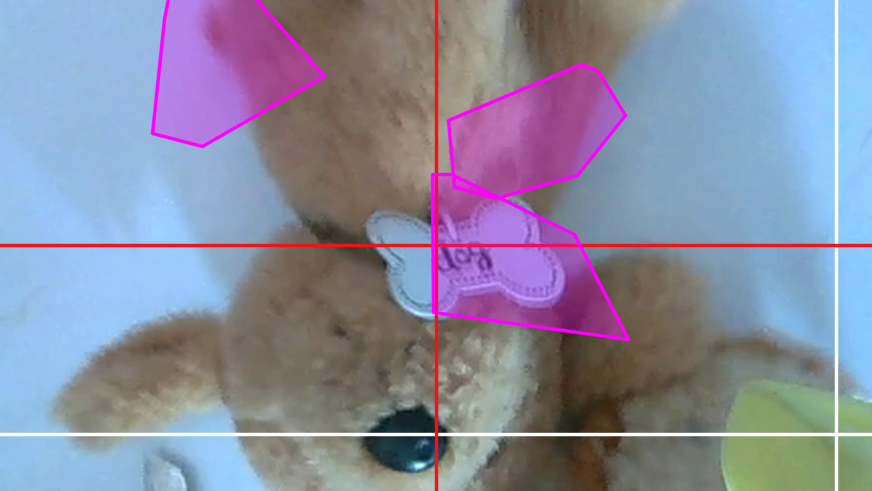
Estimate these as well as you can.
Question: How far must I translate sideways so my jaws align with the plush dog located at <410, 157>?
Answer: 2.3 cm right

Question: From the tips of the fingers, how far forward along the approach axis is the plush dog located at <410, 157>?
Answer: 13.8 cm

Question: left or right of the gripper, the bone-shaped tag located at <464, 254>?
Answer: right

